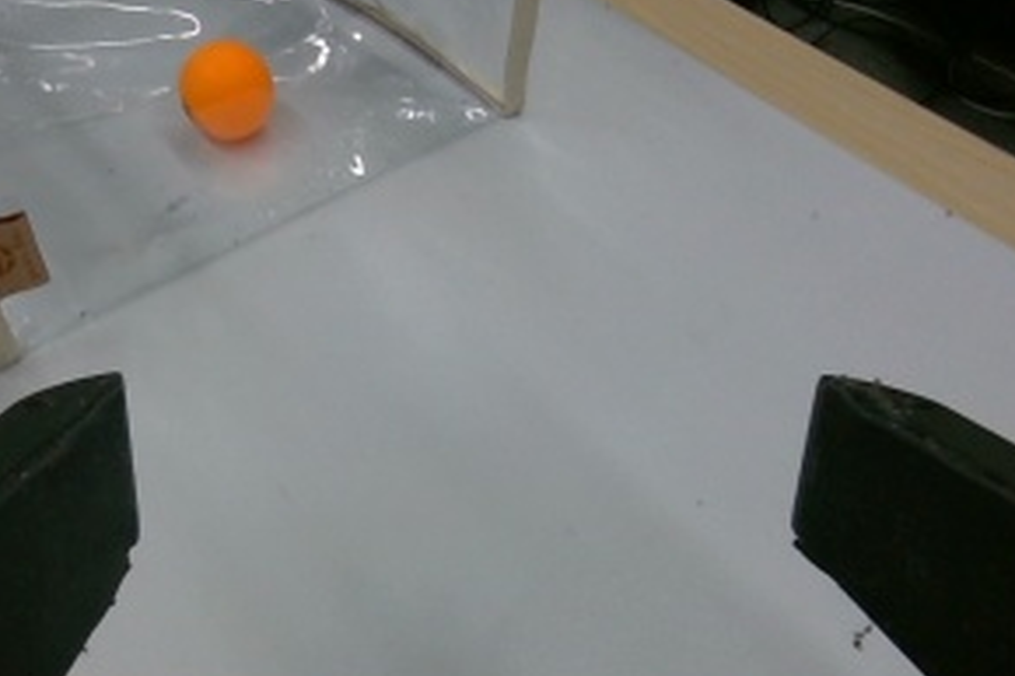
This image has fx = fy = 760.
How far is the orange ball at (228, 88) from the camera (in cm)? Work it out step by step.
Real size ≈ 3.9 cm
Edge pixels: (194, 54), (263, 123)
Apparent size = √((263 - 194)² + (123 - 54)²) = 98 px
Depth = focal length × real size / apparent size = 760 × 3.9 / 98 = 30.2 cm
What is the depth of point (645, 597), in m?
0.226
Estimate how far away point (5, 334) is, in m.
0.255
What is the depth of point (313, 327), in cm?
28.0
